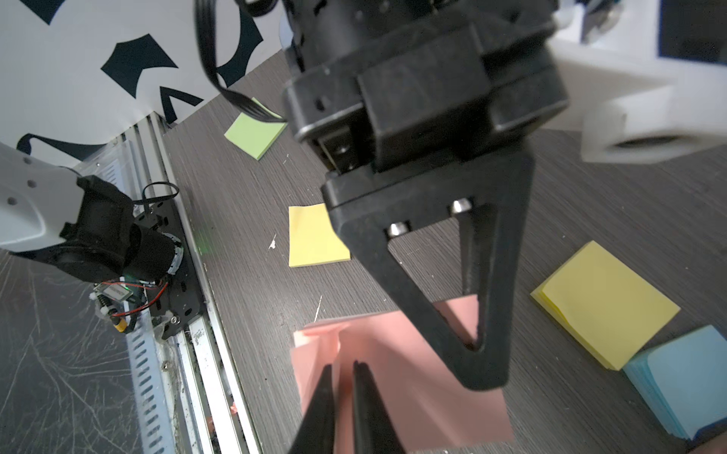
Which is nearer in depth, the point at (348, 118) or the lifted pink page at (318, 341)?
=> point at (348, 118)
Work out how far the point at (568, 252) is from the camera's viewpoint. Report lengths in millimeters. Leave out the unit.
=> 253
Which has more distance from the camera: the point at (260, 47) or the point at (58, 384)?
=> point at (260, 47)
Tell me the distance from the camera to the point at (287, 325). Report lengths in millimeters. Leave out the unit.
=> 301
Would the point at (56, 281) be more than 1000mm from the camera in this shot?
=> No.
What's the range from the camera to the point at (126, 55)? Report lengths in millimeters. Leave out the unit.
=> 430
